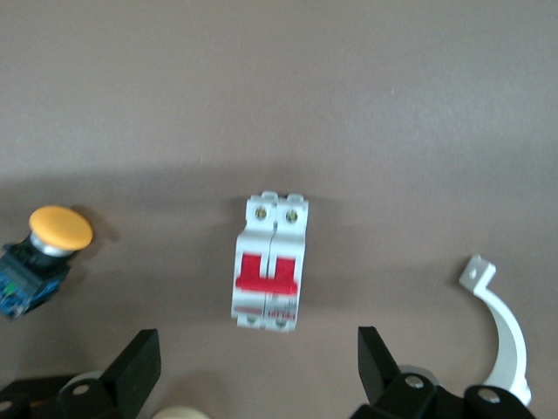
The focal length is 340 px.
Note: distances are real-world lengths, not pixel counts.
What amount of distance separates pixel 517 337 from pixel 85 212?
12.24 inches

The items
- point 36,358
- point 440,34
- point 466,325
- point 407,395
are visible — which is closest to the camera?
point 407,395

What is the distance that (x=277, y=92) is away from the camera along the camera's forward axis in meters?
0.224

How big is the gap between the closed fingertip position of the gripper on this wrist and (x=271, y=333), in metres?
0.093

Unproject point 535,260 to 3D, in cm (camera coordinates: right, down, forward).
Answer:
(17.3, 3.4, 22.7)

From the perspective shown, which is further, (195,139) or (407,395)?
(195,139)

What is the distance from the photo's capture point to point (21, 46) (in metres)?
0.233

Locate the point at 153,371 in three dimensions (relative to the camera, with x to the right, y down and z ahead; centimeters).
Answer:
(-5.4, 6.8, 14.2)

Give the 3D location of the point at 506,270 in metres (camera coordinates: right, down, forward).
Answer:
(0.155, 0.041, 0.230)

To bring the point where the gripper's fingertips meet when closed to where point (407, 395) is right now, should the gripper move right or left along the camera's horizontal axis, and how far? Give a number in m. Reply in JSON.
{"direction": "right", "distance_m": 0.047}

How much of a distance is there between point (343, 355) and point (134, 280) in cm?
16.6

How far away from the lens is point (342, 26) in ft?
0.703

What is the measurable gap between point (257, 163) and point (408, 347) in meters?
0.171

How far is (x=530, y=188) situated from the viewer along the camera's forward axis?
220mm

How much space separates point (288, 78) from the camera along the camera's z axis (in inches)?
8.74

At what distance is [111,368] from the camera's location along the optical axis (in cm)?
11.6

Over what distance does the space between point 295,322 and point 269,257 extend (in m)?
0.040

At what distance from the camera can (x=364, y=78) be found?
218 millimetres

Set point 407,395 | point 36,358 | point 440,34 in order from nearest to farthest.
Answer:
point 407,395 < point 440,34 < point 36,358

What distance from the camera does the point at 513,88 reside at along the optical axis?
0.695 ft

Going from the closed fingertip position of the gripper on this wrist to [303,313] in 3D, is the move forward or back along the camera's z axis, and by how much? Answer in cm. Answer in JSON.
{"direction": "forward", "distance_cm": 8.3}

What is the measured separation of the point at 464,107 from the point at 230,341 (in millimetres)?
231

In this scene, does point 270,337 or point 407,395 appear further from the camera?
point 270,337

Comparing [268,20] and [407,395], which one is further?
[268,20]

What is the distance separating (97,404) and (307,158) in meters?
0.176

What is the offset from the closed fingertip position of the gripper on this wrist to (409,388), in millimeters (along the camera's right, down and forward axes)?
(49, -7, -64)

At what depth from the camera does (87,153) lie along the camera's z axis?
0.241 m
